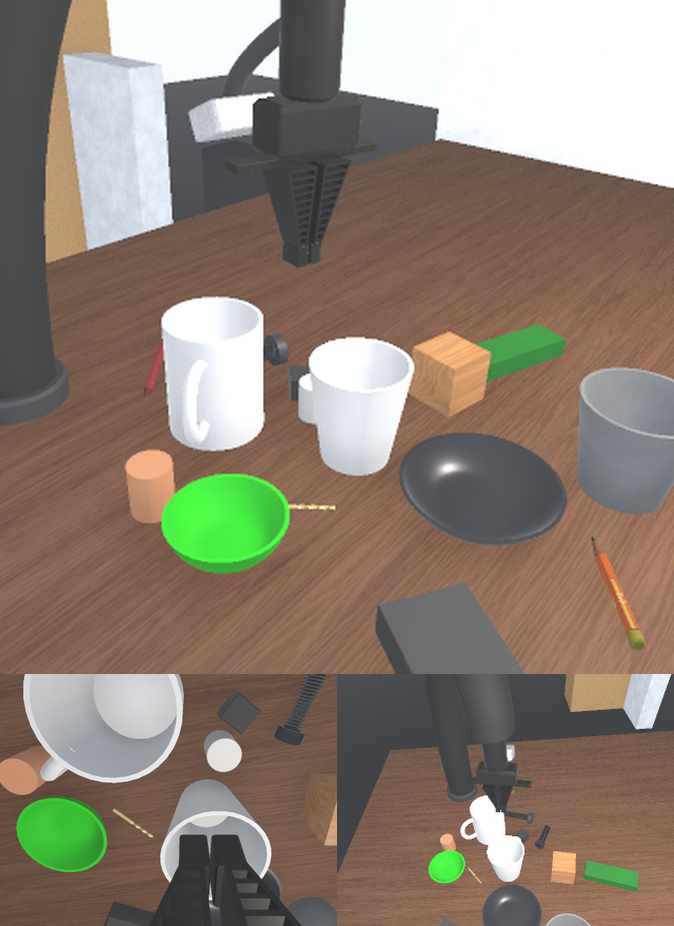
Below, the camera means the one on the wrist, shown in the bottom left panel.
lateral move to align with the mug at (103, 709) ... 3in to the left
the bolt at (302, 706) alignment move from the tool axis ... 3in to the right / 1in up
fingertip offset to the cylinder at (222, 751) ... 1in to the right / 0in up / 5in forward
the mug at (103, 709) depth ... 9in
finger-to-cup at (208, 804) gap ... 3in
